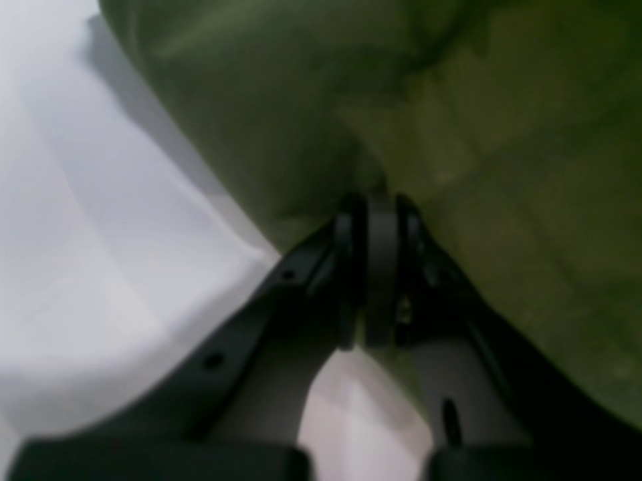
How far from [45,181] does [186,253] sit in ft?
0.186

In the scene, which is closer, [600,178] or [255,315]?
[255,315]

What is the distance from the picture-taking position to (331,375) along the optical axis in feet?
0.425

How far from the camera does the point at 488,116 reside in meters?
0.131

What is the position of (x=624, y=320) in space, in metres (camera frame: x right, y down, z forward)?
(0.116, 0.031, 0.124)

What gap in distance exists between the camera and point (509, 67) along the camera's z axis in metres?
0.128

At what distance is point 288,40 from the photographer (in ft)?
0.415

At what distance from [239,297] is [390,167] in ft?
0.233

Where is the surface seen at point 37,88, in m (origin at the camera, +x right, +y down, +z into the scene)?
(-0.097, -0.053, 0.139)

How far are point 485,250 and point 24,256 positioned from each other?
164 mm

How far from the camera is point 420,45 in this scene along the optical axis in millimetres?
127

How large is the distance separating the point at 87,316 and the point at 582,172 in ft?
0.628

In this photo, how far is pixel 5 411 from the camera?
0.482 feet

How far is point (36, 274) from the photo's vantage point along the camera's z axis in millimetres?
142

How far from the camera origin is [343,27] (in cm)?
12.5

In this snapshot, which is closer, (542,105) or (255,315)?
(255,315)

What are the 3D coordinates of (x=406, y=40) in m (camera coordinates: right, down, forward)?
(0.030, -0.071, 0.126)

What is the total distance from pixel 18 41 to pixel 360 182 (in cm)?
12.8

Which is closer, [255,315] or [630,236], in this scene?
[255,315]

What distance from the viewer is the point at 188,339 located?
0.136 m

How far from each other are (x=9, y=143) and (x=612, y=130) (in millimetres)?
222
